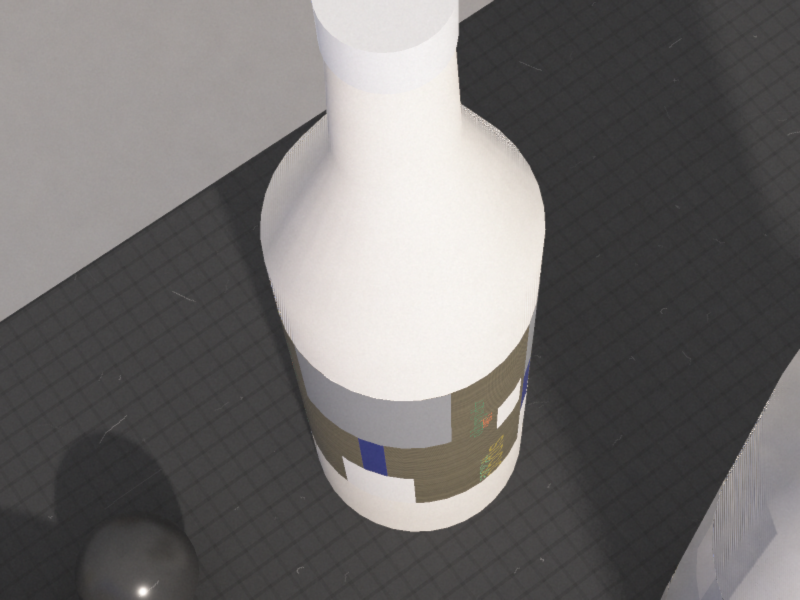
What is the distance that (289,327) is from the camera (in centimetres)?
46.1

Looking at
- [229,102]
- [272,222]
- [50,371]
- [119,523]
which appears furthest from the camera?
[229,102]

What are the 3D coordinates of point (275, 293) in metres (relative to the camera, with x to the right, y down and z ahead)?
(-0.034, -0.002, 0.450)

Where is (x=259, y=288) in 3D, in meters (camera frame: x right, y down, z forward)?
(-0.054, -0.004, 0.642)

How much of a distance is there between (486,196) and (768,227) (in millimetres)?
263

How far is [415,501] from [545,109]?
0.184 m

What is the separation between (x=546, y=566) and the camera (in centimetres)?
59.8

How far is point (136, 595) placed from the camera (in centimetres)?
56.0

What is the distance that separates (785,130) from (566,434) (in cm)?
15.4

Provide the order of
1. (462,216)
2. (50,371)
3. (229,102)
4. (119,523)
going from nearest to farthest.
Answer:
(462,216), (119,523), (50,371), (229,102)

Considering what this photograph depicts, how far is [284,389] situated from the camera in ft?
2.054

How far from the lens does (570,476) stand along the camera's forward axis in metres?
0.610

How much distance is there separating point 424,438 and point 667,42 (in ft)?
0.821

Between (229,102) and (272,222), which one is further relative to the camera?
(229,102)

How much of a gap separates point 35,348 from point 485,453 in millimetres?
194

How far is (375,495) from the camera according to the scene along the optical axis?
568 mm

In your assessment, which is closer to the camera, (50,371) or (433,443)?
(433,443)

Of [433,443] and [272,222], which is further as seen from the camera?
[433,443]

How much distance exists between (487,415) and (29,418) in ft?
0.674

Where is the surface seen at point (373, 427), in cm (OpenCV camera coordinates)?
(-0.8, 3.8, 49.3)

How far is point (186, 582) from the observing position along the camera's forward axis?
0.570 meters

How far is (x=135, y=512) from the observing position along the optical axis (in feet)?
1.897

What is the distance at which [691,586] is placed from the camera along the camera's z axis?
48.2 cm
